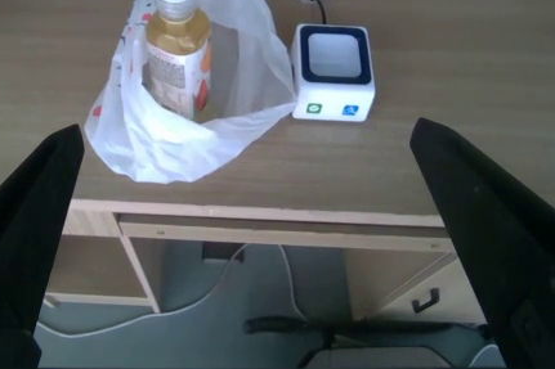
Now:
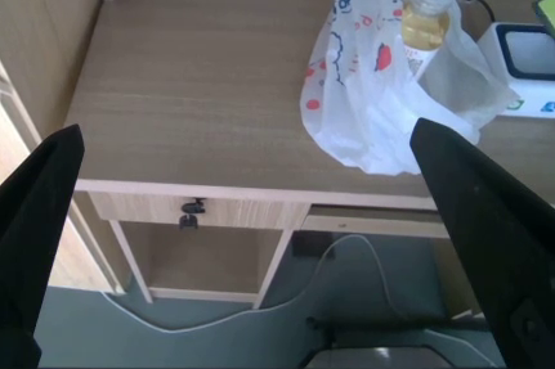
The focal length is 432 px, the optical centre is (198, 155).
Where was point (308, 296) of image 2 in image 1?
[212, 299]
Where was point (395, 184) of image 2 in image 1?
[175, 192]
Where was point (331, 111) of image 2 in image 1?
[107, 117]
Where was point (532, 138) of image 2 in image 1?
[333, 142]
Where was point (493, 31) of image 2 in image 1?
[298, 33]
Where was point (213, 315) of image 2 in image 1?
[114, 319]
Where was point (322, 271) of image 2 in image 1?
[229, 274]
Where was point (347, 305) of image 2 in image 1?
[250, 308]
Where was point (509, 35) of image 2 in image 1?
[313, 37]
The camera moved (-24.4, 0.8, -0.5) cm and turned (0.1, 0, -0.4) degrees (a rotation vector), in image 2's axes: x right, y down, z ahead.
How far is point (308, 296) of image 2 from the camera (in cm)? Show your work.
Same point in image 1: (212, 299)
Lens distortion: small
With the camera's turn undone = (212, 299) rotated by (-0.1, 0, 0.4) degrees = (211, 300)
Parallax in x = 211 - 308 = -97 px
Pixels from centre = 211 - 198 = 13 px
Depth = (focal length * move right - pixels from centre * move ahead) / parallax = (432 * (-24.4) - 13 * (-0.5)) / (-97) = (-10540.8 - (-6.5)) / (-97) = -10534.3 / (-97) = 108.6 cm
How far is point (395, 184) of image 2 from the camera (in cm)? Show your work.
Same point in image 1: (175, 192)
Lens distortion: small
With the camera's turn undone = (175, 192) rotated by (-0.1, 0, 0.4) degrees = (175, 193)
Parallax in x = 175 - 395 = -220 px
Pixels from centre = 175 - 198 = -23 px
Depth = (focal length * move right - pixels from centre * move ahead) / parallax = (432 * (-24.4) - (-23) * (-0.5)) / (-220) = (-10540.8 - 11.5) / (-220) = -10552.3 / (-220) = 48.0 cm
